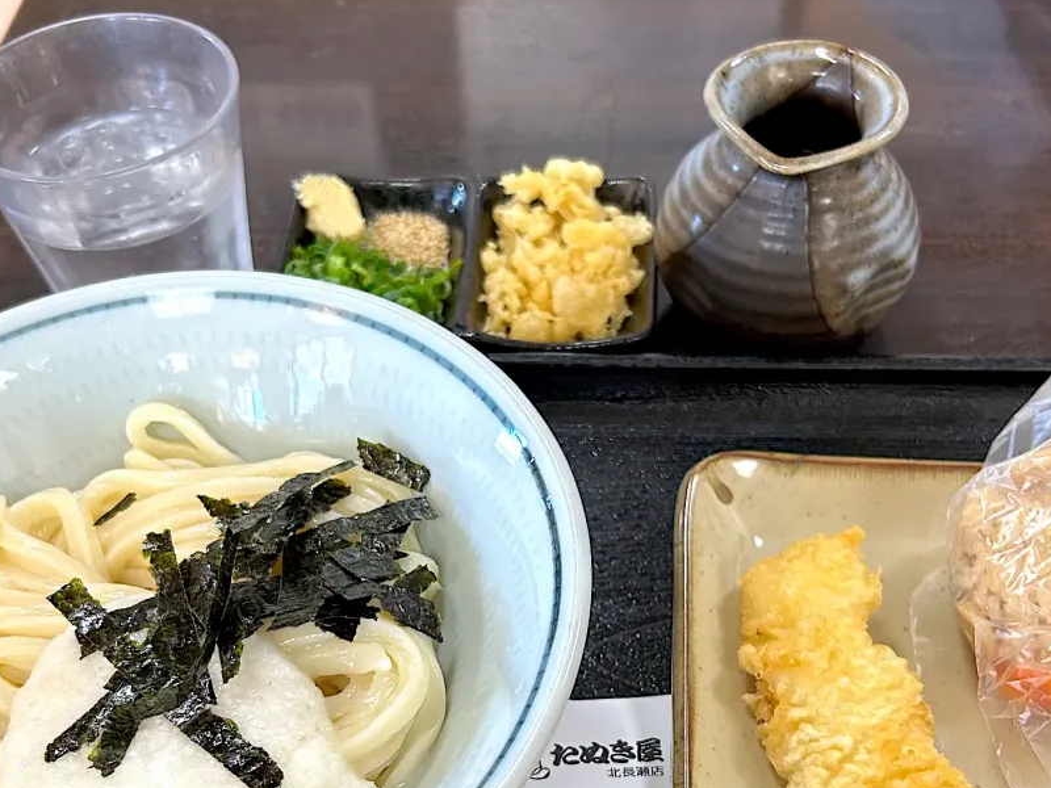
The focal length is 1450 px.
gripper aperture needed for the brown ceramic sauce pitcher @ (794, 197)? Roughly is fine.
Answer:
0.08 m.
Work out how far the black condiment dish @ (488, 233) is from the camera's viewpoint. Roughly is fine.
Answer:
0.45 m.
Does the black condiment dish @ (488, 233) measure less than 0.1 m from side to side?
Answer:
Yes.
